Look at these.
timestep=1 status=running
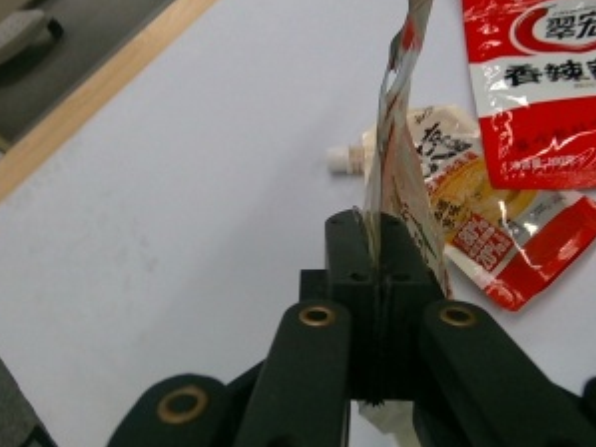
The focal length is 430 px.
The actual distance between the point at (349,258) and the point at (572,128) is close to 9.8 in.
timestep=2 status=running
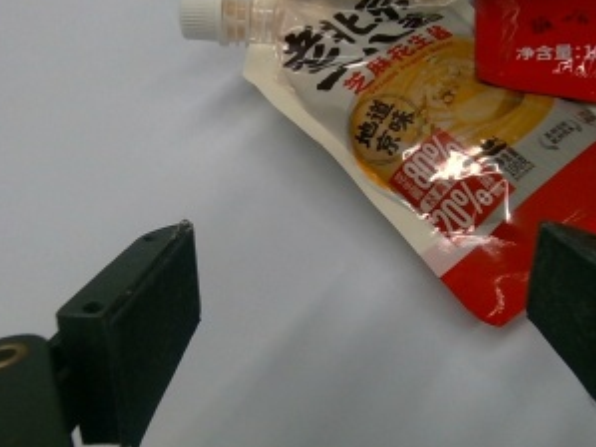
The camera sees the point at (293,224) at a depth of 6.1 in.
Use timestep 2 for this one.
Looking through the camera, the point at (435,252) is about 5.0 in away.
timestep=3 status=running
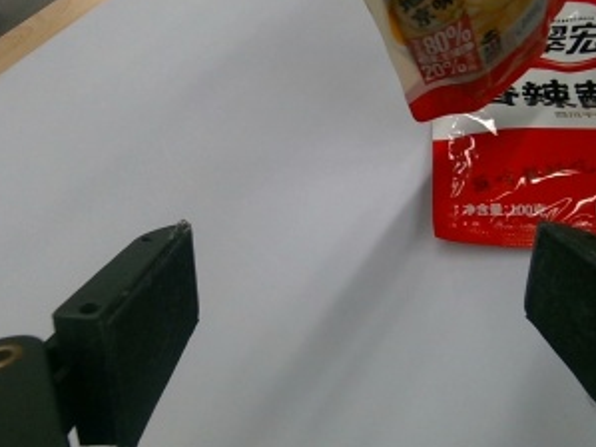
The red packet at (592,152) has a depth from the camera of 7.9 in.
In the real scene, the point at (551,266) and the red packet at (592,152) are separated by 6.1 in, point to point.
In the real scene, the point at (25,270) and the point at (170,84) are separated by 5.9 in, point to point.
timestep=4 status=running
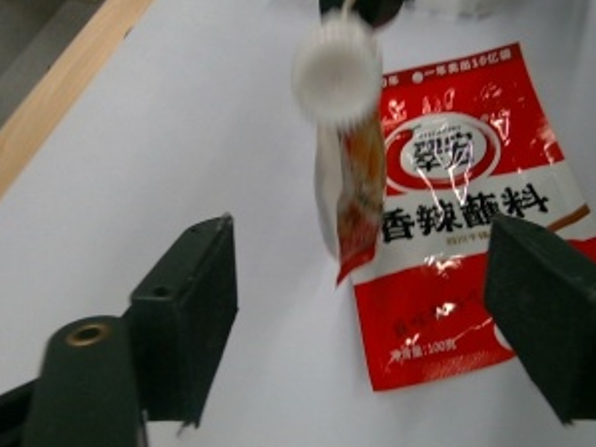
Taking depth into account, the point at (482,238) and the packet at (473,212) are 0.9 in apart.
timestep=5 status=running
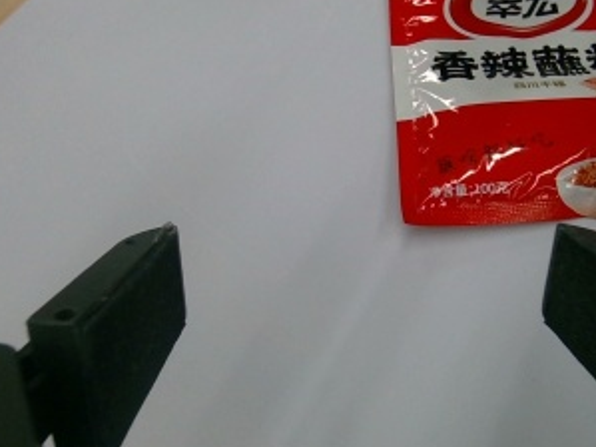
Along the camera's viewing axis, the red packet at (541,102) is 8.4 in out.
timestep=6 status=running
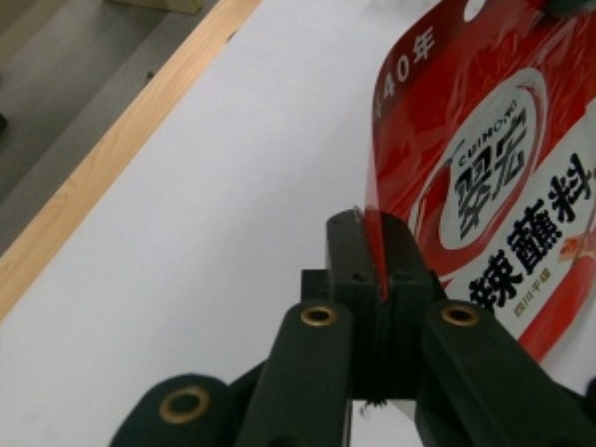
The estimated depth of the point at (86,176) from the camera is 18.2 in.
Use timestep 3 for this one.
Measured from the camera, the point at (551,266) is 3.3 in away.
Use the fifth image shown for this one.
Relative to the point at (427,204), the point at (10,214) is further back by 2.4 in.
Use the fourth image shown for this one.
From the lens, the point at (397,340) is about 9.7 in away.
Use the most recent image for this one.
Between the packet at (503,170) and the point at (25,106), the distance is 75.6 in.
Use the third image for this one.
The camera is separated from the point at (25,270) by 9.7 in.
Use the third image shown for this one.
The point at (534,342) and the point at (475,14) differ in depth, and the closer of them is the point at (475,14).
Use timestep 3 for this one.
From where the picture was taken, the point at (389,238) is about 8.5 in away.
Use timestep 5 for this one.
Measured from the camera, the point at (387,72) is 10.1 in away.
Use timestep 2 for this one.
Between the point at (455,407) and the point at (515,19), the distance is 5.6 in.
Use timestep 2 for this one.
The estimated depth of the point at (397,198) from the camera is 5.5 in.
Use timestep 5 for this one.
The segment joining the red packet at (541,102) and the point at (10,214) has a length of 12.1 in.
